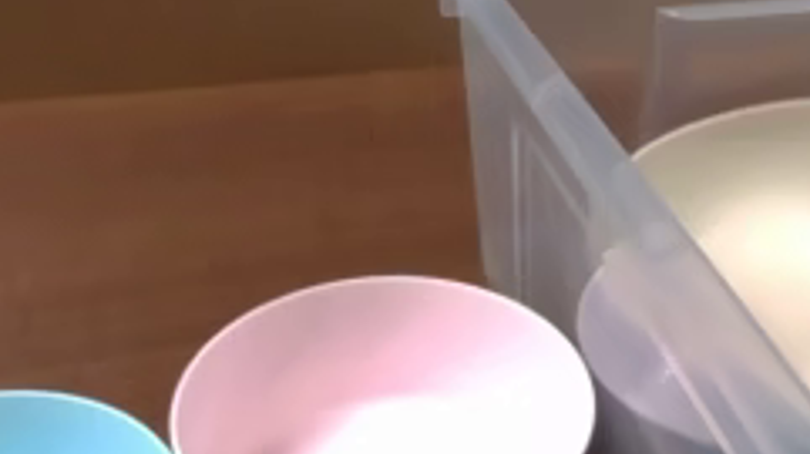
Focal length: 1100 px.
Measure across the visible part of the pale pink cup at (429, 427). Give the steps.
Real span: about 11.6 cm
Edge pixels: (172, 421), (589, 432)
Span in pixels = sqrt((589 - 172)^2 + (432 - 421)^2) = 417 px
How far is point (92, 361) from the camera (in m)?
0.397
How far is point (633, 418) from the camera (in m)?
0.295
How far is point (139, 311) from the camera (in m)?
0.424
